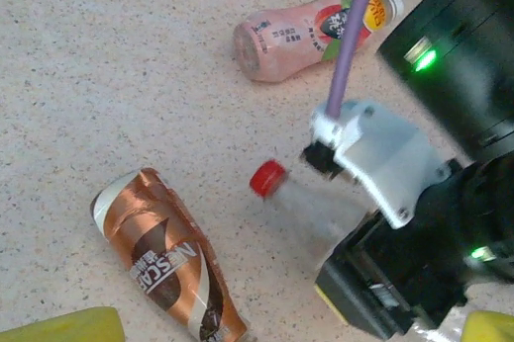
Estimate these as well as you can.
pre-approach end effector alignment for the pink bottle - left by 1 cm, then up by 3 cm
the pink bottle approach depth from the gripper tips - 33 cm
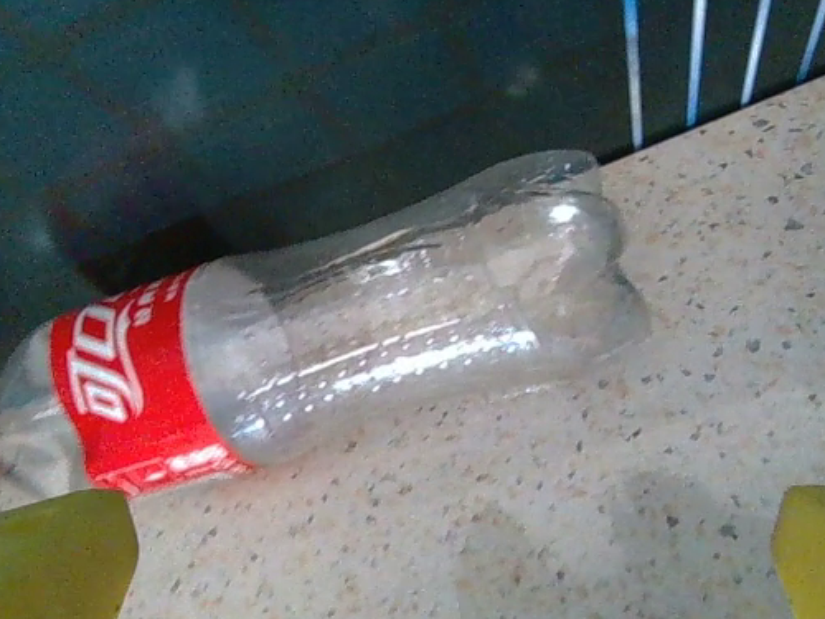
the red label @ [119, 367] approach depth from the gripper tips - 8 cm
